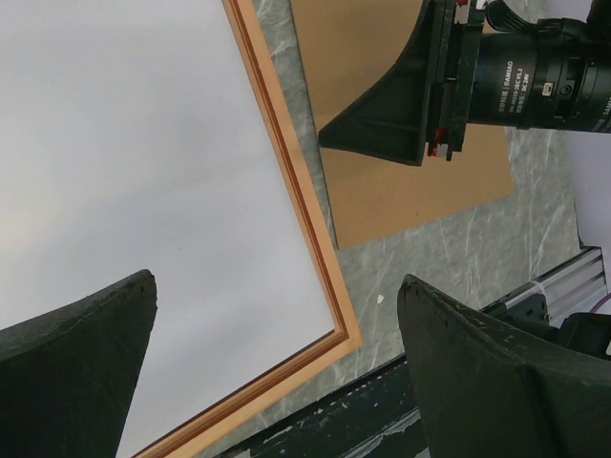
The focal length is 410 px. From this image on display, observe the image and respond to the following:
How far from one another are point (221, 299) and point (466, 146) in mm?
365

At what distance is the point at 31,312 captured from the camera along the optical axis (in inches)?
11.35

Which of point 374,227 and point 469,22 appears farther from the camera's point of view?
point 374,227

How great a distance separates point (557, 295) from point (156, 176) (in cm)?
61.8

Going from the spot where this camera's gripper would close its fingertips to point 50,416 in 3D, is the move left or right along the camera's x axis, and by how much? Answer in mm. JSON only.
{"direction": "left", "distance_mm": 42}

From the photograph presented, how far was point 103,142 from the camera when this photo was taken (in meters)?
0.312

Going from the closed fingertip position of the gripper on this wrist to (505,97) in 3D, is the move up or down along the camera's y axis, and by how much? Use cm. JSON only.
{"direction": "up", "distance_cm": 9.8}

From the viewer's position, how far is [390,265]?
467 millimetres

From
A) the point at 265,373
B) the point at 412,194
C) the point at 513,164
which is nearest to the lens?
the point at 265,373

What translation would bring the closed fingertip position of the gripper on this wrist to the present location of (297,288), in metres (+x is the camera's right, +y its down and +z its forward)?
(0.003, 0.040, 0.255)

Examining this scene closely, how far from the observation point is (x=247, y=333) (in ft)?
1.236

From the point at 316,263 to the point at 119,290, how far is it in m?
0.302

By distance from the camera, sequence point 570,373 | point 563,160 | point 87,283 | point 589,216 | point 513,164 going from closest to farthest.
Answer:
point 570,373 < point 87,283 < point 513,164 < point 563,160 < point 589,216

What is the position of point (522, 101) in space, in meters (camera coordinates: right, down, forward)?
(0.130, -0.076, 0.250)

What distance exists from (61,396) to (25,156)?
0.861 ft

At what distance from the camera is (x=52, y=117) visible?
0.294 metres

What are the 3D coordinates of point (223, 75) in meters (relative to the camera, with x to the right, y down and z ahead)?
(-0.072, -0.135, 0.362)

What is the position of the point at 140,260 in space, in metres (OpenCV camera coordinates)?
(-0.133, 0.026, 0.327)

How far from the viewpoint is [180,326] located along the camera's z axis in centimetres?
34.4

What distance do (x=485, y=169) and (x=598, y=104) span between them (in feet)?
1.043

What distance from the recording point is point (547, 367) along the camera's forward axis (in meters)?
0.070

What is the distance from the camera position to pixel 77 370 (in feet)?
0.304

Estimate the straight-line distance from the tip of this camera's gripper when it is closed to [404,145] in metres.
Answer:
0.175

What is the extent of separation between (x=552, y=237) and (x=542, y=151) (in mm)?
132

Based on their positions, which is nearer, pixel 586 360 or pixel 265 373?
pixel 586 360

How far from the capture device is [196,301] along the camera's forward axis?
1.151 ft

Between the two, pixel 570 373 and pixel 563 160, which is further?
pixel 563 160
